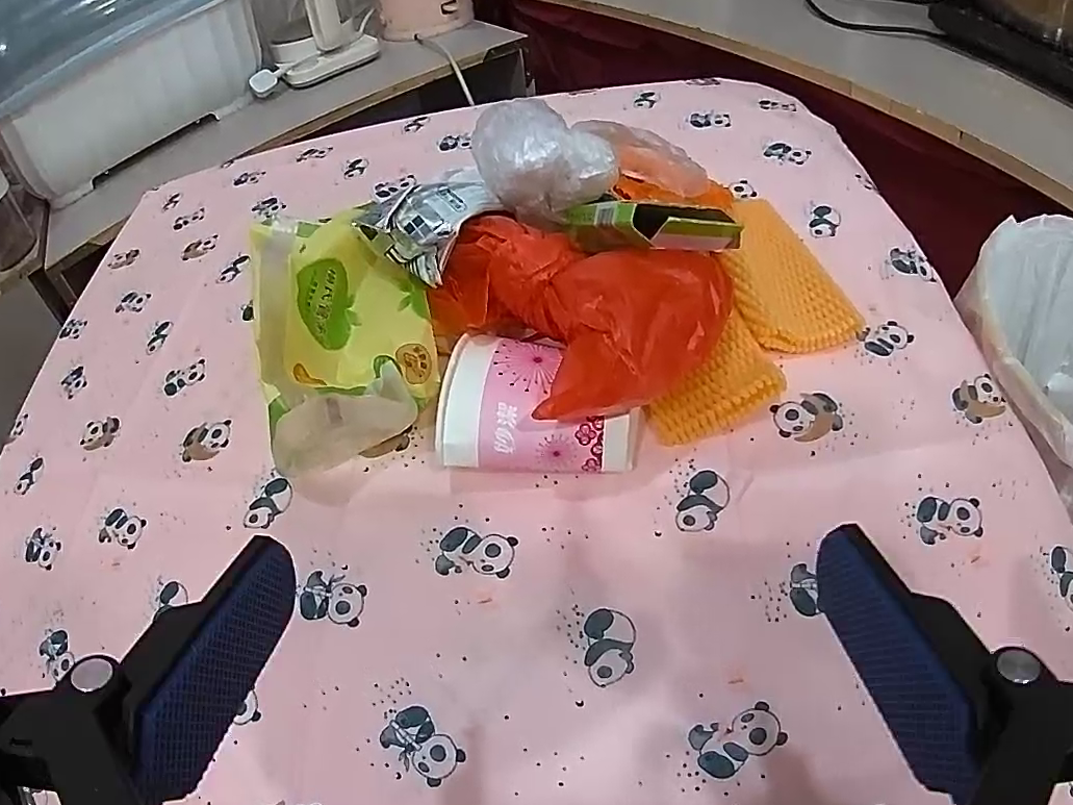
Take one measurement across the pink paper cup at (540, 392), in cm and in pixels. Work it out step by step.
Actual span ~ 6.0 cm
Endpoints: (534, 471), (545, 343)
Span in pixels = sqrt((545 - 534)**2 + (471 - 343)**2) = 128 px
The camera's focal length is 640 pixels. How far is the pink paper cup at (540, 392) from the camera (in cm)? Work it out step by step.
Depth = focal length * actual span / span in pixels = 640 * 6.0 / 128 = 30.0 cm
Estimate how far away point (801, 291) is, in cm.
34.4
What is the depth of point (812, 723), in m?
0.200
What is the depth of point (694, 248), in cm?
27.4
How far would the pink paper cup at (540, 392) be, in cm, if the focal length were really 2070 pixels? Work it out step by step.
Depth = focal length * actual span / span in pixels = 2070 * 6.0 / 128 = 97.0 cm
